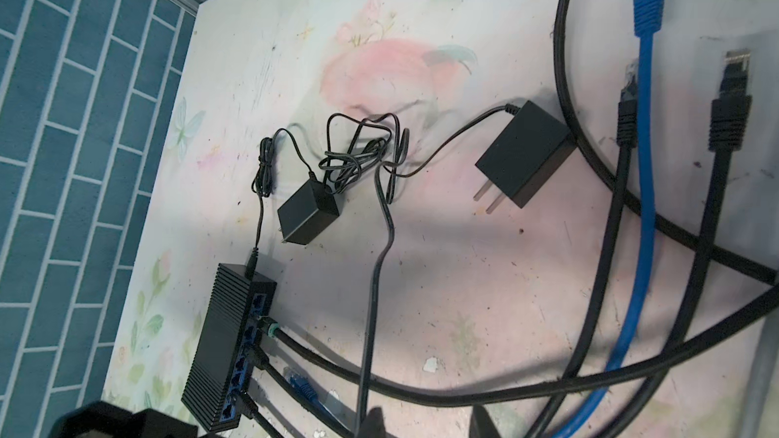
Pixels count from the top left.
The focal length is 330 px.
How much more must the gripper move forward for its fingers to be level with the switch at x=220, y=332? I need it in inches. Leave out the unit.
7.6
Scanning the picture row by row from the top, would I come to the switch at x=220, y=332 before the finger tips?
yes
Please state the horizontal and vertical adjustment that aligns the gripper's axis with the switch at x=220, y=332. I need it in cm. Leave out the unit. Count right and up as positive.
(-19.8, -14.4)
